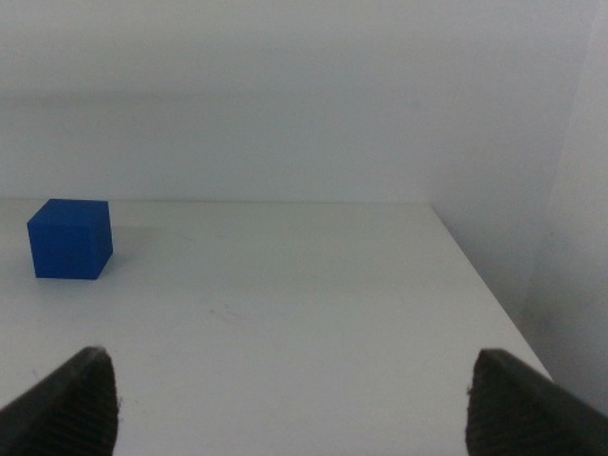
> Out of the surface at <341, 29> and the surface at <202, 430>, which one is the farther away?
surface at <341, 29>
> Out of the surface at <173, 107> and the surface at <196, 337>, which one is the farther away?
surface at <173, 107>
> Out of the surface at <69, 417> and the surface at <43, 255>, which one is the farther away?
surface at <43, 255>
> Guess how far the surface at <286, 334> is from the lens. [millimeters]
431
> How far are the surface at <286, 334> and the surface at <341, 29> from each other in millimeters?
324
> How far is the surface at <69, 417> to the surface at <202, 430> in millimeters?
264
